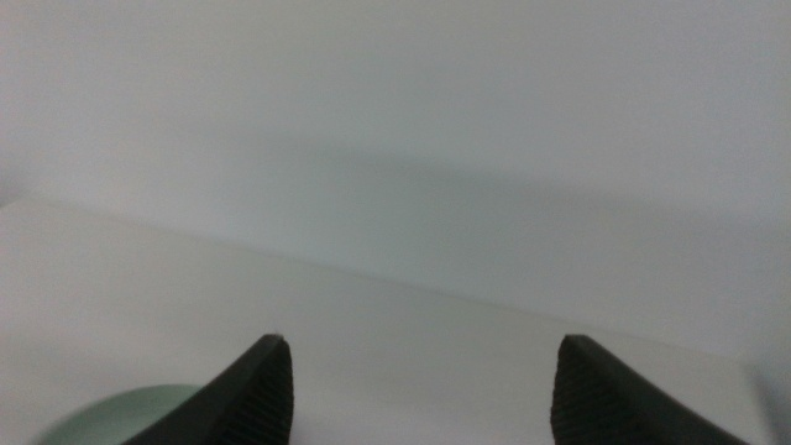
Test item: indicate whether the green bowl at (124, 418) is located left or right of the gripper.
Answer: I'm going with left.
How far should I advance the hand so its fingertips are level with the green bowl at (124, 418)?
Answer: About 0.285 m, forward only.
